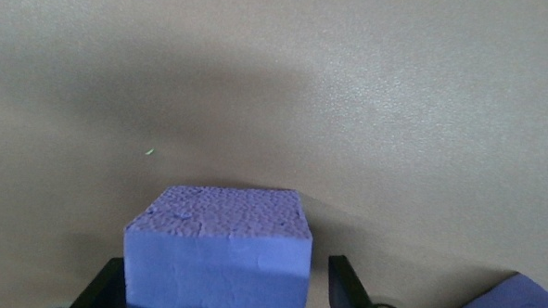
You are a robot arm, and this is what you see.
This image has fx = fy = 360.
need to line up on the purple block at pixel 219,256, how much each way
Use mm.
left 0mm, then up 28mm
Find the depth of the purple block at pixel 219,256. Use mm.
110mm
